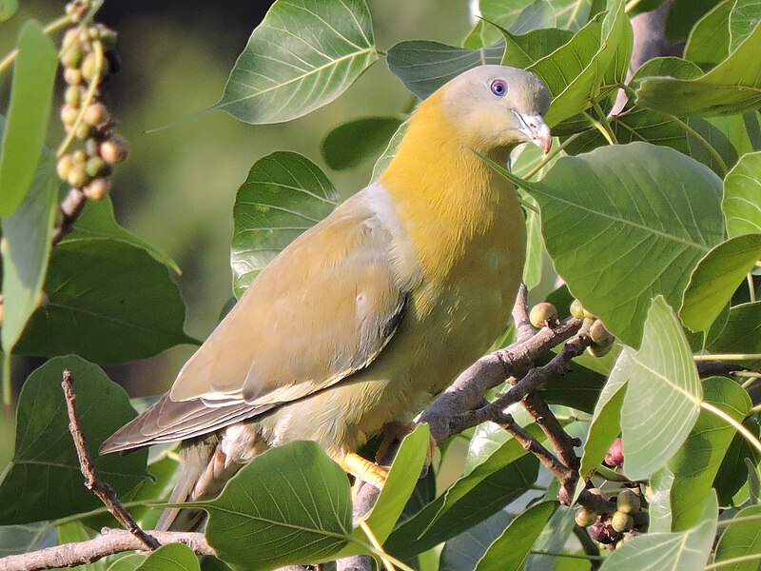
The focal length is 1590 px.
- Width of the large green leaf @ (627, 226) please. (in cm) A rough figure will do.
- 8 cm.
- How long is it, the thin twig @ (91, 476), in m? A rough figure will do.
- 0.08 m.
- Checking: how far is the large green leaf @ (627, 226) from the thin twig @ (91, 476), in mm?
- 235 mm.
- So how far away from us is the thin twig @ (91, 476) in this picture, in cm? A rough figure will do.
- 64 cm.
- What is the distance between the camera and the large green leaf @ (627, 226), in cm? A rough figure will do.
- 62 cm.
